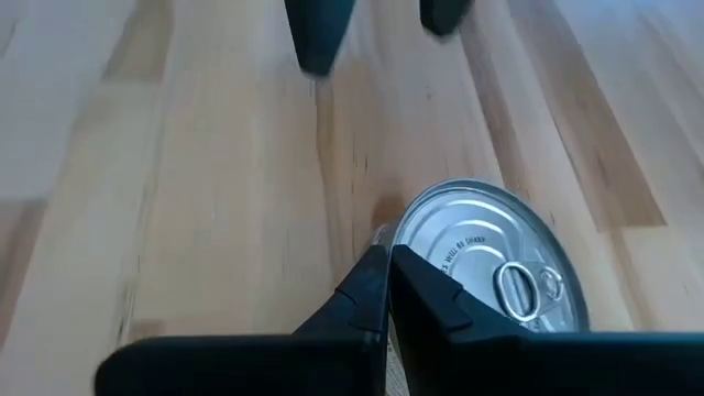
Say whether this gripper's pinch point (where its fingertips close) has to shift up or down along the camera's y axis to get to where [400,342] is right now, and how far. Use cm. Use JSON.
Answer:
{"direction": "down", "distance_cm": 1.8}

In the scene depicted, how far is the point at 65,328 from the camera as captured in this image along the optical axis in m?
0.138

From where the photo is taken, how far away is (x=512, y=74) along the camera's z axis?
0.229 metres

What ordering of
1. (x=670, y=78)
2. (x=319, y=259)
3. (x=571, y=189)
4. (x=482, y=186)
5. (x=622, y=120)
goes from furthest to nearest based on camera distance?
(x=670, y=78) > (x=622, y=120) > (x=571, y=189) > (x=319, y=259) > (x=482, y=186)

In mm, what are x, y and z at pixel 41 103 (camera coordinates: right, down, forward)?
(-163, -48, 181)

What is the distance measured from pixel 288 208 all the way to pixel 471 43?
0.549 feet

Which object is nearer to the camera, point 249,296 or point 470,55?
point 249,296

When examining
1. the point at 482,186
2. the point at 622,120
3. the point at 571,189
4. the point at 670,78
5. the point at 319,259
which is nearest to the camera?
the point at 482,186

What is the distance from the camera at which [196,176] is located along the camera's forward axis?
17.3cm

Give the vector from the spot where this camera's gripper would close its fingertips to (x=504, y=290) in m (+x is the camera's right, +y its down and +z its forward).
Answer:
(0.041, 0.014, 0.017)

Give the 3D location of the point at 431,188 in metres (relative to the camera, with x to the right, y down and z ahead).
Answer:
(0.027, -0.003, 0.132)

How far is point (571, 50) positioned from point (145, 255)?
0.287 meters

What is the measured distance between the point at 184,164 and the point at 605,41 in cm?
29.2

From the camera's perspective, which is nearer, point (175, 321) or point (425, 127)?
point (175, 321)

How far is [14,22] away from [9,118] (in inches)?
2.76

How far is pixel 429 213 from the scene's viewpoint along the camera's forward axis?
12.9cm

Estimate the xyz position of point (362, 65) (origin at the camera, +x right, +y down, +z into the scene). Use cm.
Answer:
(0.2, -8.1, 21.8)

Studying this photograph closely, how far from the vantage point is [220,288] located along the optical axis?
0.497 ft

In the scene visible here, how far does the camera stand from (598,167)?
204 millimetres

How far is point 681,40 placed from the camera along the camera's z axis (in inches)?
10.42

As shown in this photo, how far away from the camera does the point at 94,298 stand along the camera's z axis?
0.472ft

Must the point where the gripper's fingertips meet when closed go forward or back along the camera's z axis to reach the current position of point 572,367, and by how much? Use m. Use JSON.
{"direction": "back", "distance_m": 0.074}

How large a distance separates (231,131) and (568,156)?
0.617 ft

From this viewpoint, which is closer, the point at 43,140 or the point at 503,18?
the point at 43,140

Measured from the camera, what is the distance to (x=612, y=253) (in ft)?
0.591

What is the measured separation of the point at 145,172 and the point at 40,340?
78 millimetres

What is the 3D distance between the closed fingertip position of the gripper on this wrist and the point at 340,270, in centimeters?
5.7
